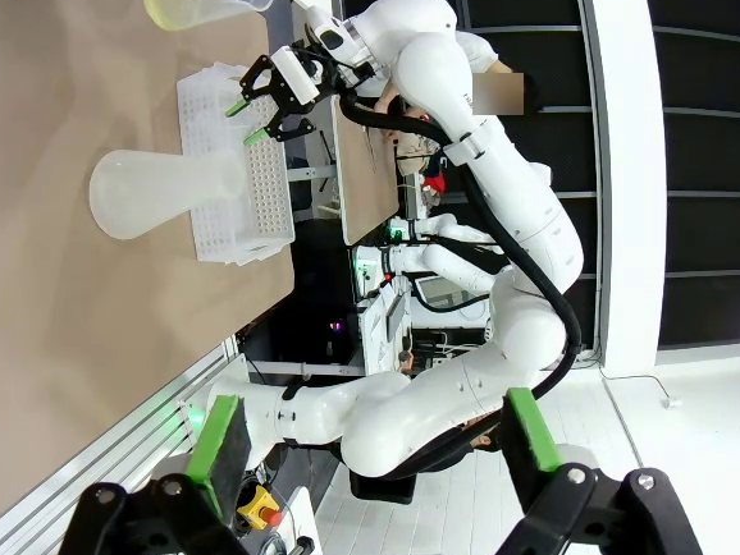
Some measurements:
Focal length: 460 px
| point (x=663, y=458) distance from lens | 3023 mm. |
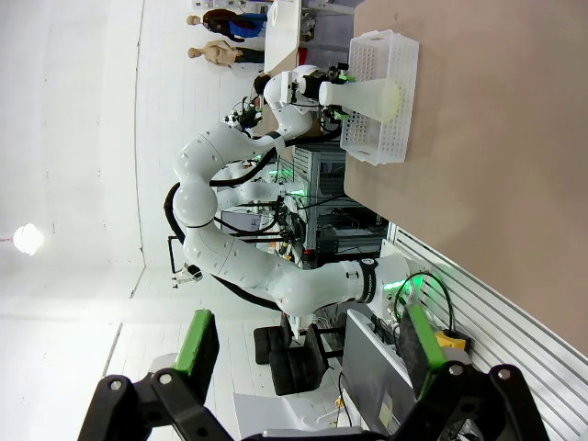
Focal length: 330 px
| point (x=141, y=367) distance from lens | 2893 mm. |
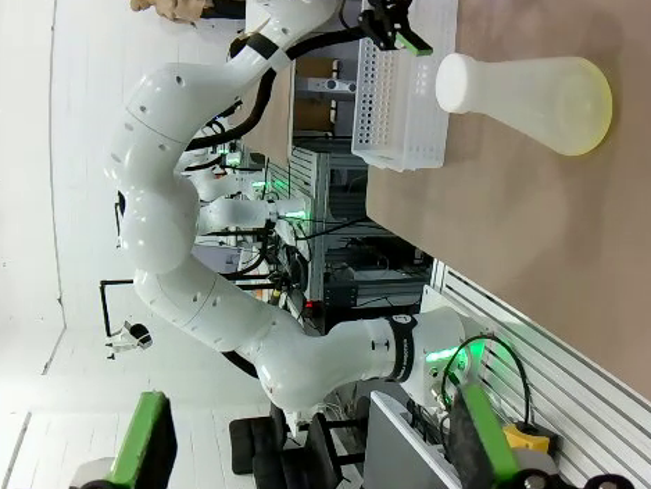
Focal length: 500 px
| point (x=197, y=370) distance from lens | 4291 mm. |
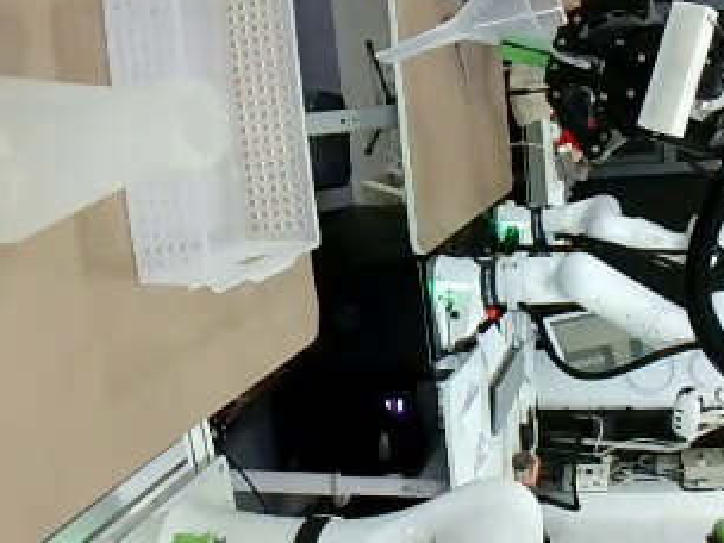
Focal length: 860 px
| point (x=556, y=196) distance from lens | 4038 mm. |
